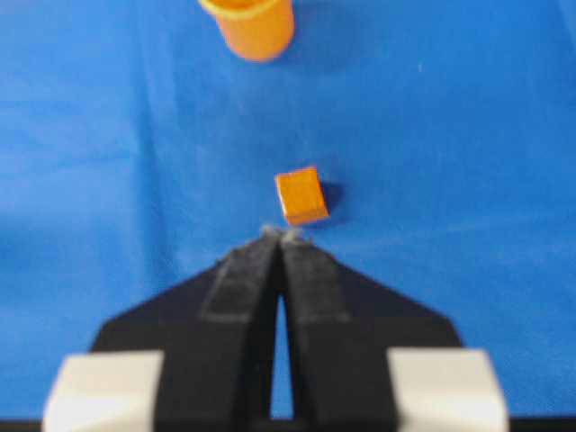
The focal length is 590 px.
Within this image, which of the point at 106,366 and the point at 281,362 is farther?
the point at 281,362

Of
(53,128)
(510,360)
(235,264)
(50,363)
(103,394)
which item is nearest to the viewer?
(103,394)

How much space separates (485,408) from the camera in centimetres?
7.2

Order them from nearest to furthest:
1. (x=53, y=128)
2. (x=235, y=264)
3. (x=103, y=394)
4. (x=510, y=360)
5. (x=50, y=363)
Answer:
(x=103, y=394) → (x=235, y=264) → (x=510, y=360) → (x=50, y=363) → (x=53, y=128)

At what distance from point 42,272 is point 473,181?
278 millimetres

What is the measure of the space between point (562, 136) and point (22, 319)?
0.354m

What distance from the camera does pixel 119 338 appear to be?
0.083 meters

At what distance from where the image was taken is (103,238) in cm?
37.7

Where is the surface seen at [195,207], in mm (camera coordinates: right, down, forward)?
(-57, -11, 374)

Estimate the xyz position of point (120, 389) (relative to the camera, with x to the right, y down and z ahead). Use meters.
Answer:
(-0.022, 0.022, 0.077)

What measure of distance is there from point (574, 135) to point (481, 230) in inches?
3.30

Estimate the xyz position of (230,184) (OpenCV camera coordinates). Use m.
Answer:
(-0.034, -0.026, 0.375)

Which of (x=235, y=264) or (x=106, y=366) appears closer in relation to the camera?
(x=106, y=366)

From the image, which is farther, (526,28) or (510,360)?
(526,28)

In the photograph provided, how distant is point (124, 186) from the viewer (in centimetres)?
38.5

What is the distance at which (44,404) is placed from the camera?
35.5cm

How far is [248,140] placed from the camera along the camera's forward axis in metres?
0.382

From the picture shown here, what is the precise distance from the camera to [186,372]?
7.8cm

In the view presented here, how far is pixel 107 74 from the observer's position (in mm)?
411

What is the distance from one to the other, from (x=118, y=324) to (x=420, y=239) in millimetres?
282

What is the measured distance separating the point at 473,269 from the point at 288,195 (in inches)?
4.60

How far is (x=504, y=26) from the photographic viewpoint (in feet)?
1.251

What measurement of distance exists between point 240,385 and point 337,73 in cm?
32.7
